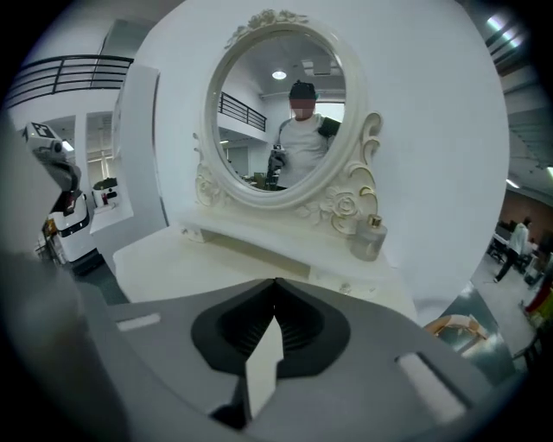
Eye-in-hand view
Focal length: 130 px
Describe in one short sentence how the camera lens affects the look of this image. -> The wide-angle lens bends straight lines and leaves the corners dark.
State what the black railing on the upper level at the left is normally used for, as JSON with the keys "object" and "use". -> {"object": "railing", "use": "keeping people from falling off the upper level"}
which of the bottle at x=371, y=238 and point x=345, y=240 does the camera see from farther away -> Point x=345, y=240
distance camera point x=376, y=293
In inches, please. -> 10.0 in
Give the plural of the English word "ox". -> The plural is "oxen".
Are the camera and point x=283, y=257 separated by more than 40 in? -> No
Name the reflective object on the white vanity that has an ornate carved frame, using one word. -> Mirror
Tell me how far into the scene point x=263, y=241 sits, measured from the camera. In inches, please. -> 13.7 in
